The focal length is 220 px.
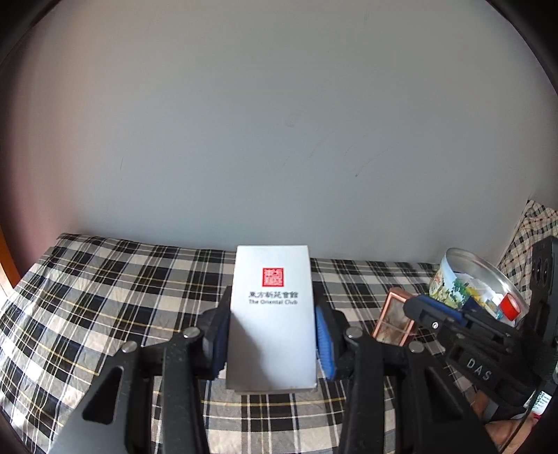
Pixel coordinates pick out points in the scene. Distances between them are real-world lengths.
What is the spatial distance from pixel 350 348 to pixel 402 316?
0.13 m

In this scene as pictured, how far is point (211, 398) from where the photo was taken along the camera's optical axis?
0.434 ft

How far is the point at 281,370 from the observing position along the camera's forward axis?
8.2 cm

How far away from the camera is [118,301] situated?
0.19 metres

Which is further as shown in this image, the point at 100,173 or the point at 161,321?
the point at 100,173

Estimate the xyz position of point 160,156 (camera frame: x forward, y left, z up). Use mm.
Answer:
(255, 157, 116)

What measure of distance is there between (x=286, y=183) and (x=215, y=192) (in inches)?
3.96

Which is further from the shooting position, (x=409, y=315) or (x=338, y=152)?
(x=338, y=152)

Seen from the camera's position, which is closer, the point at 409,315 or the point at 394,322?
the point at 409,315

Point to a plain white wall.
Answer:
[279, 122]

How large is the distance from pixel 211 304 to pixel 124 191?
223mm

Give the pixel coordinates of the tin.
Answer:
(477,286)

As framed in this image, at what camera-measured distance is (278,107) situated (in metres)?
0.24

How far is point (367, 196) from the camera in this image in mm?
312

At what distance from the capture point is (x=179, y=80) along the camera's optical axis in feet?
0.68

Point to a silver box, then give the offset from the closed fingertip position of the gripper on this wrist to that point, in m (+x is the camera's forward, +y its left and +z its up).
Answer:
(272, 314), offset (-0.035, 0.000, 0.000)

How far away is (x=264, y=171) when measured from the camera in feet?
0.93

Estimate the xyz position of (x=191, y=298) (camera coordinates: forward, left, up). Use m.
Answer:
(0.224, 0.092, -0.067)

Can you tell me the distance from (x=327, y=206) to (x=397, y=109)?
200mm

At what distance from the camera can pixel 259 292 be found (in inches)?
4.02
